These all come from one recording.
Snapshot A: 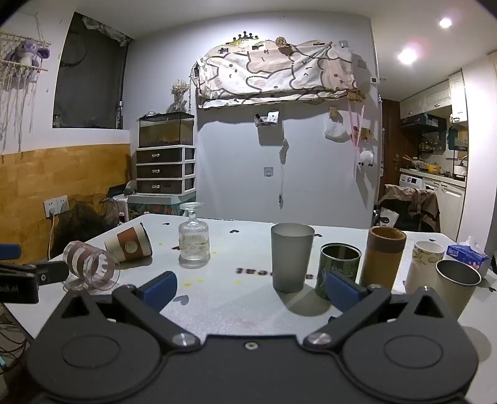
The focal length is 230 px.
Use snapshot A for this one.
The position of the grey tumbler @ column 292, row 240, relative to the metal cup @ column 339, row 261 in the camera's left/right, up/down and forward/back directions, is 0.074 m left, 0.033 m up and 0.018 m forward.
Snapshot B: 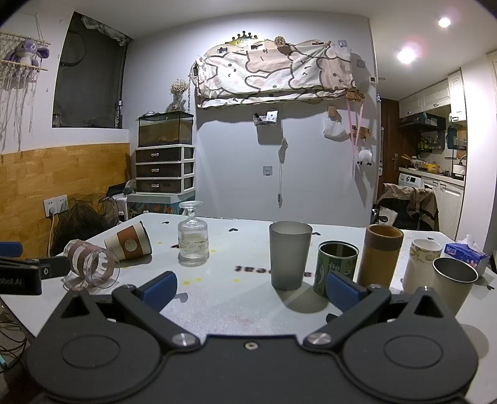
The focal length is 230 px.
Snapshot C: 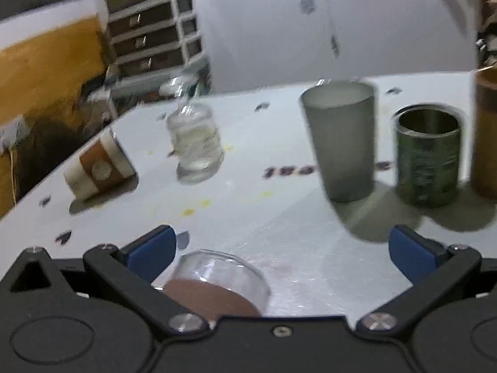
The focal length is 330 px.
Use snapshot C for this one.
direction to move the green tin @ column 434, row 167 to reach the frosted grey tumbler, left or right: left
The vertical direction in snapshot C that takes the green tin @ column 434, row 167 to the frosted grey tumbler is up.
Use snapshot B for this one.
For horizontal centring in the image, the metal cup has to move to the left.
